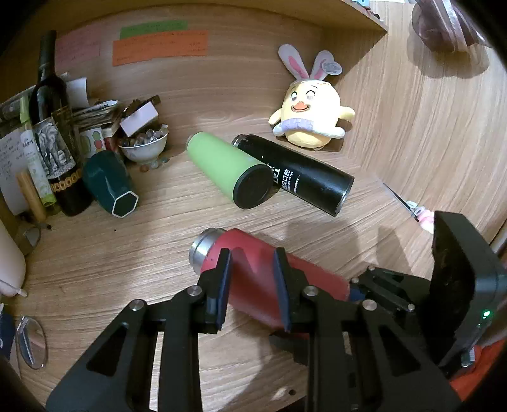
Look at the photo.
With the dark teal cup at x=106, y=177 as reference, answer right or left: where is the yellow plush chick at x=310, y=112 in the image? Right.
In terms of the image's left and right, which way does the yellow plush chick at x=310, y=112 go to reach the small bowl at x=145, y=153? Left.
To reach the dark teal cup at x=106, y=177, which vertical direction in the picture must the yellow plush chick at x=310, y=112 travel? Down.
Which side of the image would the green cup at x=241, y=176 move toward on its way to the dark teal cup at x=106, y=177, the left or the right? Left.
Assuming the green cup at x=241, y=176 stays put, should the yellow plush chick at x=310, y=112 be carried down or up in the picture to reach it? Down.
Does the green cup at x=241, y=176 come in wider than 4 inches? No.
